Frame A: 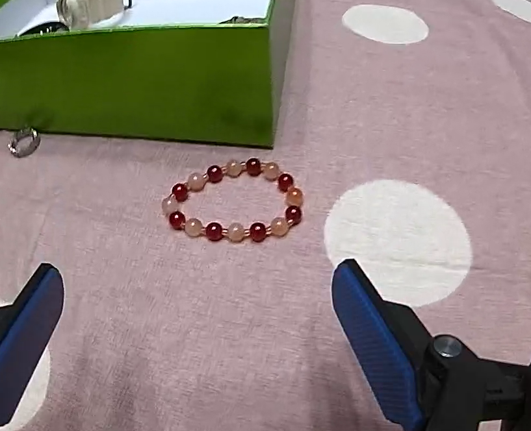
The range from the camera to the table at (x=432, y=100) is 23.4 cm.
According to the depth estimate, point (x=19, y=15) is 30.7 cm from the camera.
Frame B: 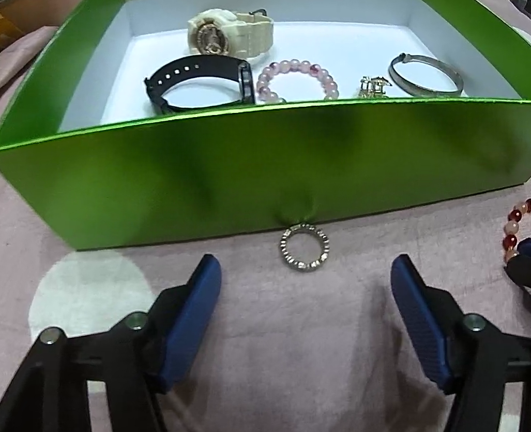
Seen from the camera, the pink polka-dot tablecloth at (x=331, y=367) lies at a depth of 11.6 cm.
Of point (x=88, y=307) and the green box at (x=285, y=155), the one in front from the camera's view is the green box at (x=285, y=155).
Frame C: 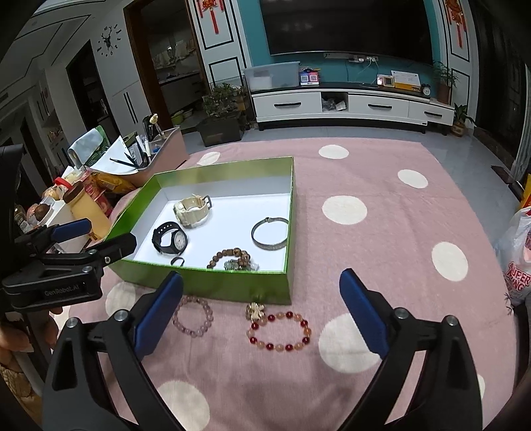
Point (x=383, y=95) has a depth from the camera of 130.4 cm.
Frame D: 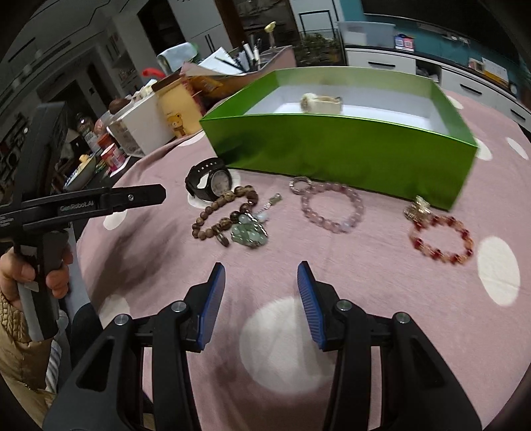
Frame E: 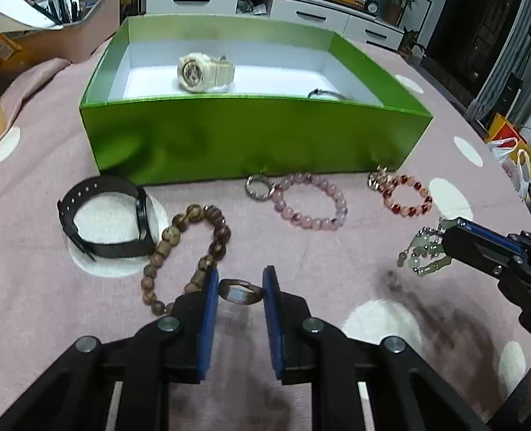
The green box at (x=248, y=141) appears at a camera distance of 17.4 cm.
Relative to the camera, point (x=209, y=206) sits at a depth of 17.9 cm.
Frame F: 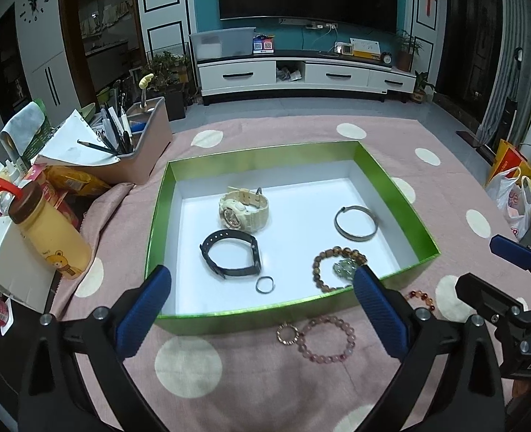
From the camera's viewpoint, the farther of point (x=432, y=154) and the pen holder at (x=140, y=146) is point (x=432, y=154).
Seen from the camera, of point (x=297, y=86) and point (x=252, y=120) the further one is point (x=297, y=86).
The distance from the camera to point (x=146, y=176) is 35.9 cm.
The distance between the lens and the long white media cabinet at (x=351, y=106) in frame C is 146.0 cm.
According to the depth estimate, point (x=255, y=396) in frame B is 11.0 cm from the camera.
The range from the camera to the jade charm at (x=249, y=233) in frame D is 17.1 cm.
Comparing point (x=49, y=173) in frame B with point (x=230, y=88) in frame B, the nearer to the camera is point (x=49, y=173) in frame B.
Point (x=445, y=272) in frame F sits 22.9 cm from the camera.
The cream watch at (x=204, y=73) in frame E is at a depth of 23.6 cm.
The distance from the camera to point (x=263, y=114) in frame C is 167.8 cm.
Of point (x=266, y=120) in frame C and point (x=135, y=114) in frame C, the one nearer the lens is point (x=266, y=120) in frame C.
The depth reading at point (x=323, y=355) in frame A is 15.0 cm.
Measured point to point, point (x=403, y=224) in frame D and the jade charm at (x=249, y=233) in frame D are 13.4 cm apart.
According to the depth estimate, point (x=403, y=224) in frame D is 14.3 cm from the camera.
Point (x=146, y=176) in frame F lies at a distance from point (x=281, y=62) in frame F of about 167.3 cm.
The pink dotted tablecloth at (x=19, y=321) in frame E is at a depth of 10.3 cm.
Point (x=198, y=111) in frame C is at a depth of 326.7 cm.
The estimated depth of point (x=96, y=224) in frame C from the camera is 34.9 cm.
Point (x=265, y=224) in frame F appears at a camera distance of 29.2 cm.
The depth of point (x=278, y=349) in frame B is 12.0 cm.
